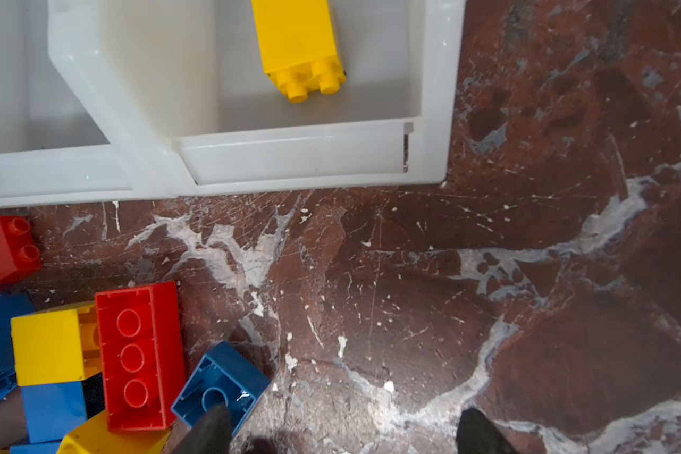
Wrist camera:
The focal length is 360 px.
With columns numbered from the left edge, is the column shift that would bring the blue brick near 226,379 to the centre negative or positive?
positive
Were the blue brick near 226,379 moved across to the gripper's other side, would it appear right of the gripper in the image?
yes
